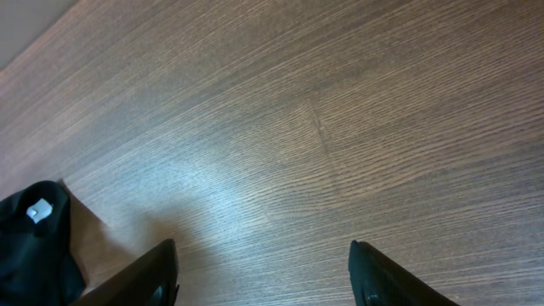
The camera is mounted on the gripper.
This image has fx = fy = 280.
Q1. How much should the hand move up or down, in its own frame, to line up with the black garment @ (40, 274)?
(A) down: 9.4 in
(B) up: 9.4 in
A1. (A) down: 9.4 in

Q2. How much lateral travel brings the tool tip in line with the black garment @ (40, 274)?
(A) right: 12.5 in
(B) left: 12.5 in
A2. (B) left: 12.5 in

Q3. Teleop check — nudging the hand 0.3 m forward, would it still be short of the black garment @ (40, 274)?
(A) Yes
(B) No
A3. (B) No

